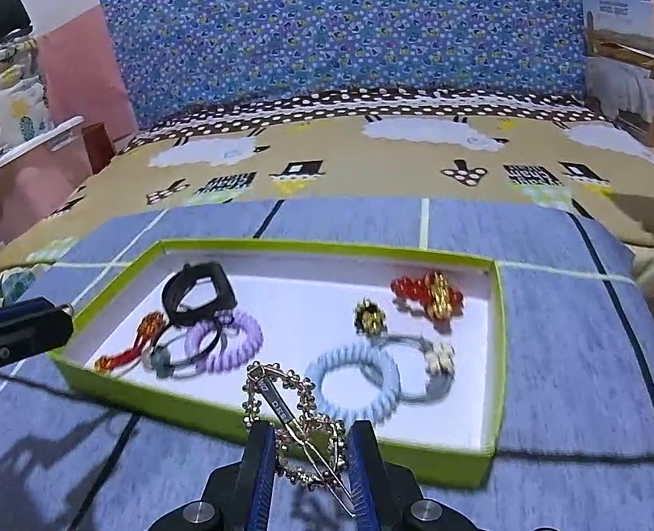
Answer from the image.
Q: Estimate the camera's range to the surface at (388, 365).
A: 21.7cm B: 14.7cm
A: A
Q: Is it more than 30cm from the camera to the gold hair clip near (294, 428)?
A: No B: Yes
A: A
Q: Along the viewing direction, how far away is the bed near (575, 351)?
A: 13.6cm B: 8.5cm C: 21.9cm
A: C
Q: Give me the range from the camera to the surface at (163, 312).
A: 30.2cm B: 21.0cm C: 43.5cm D: 14.6cm
A: A
Q: i need the depth for the surface at (542, 96)
A: 61.9cm B: 119.8cm C: 231.8cm
A: B
Q: Out of the surface at (3, 179) and the surface at (47, 234), which is closer in?
A: the surface at (3, 179) B: the surface at (47, 234)
A: B
